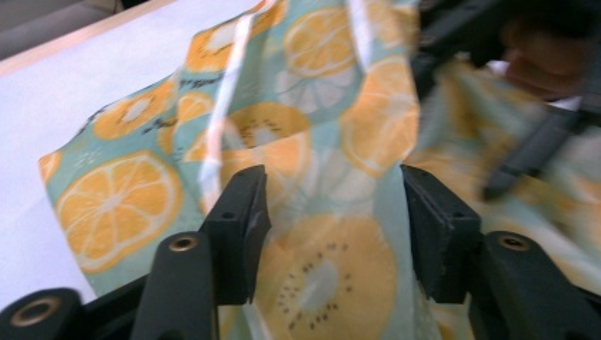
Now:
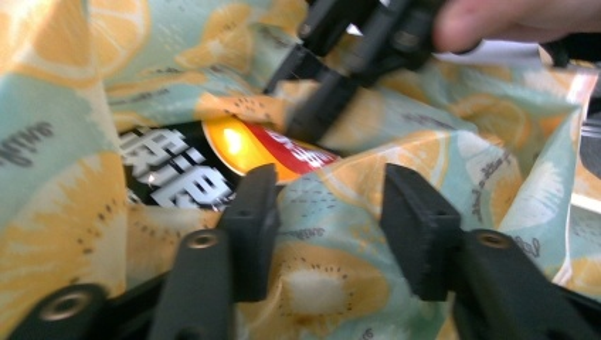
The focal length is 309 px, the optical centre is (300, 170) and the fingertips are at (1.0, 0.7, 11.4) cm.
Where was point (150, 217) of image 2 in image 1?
[335, 167]
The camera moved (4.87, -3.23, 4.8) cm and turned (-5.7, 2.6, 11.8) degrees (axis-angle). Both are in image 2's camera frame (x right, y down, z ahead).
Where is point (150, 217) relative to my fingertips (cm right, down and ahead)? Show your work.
Match in image 1: (335, 167)
Lens distortion: small
Without the rotation = (335, 167) rotated by (5.7, -2.6, -11.8) degrees = (317, 131)
Shift in x = 317 − 150 = 167 px
Pixels from centre = 317 − 300 = 17 px
Depth = (focal length × move right − pixels from centre × move ahead) ÷ shift = (309 × 4.87 − 17 × 4.8) ÷ 167 = (1504.83 − 81.6) ÷ 167 = 1423.23 ÷ 167 = 8.5 cm
Right of the camera = (x − centre x) × depth ÷ focal length = (150 − 300) × 8.5 ÷ 309 = -4.1 cm
Down from the camera = (y − centre y) × depth ÷ focal length = (217 − 170) × 8.5 ÷ 309 = 1.3 cm
Offset = (right, down, depth) − fingertips = (-4.1, 1.3, 8.5) − (1.0, 0.7, 11.4) = (-5.1, 0.6, -2.9) cm
Would closing now pinch that exact spot? no
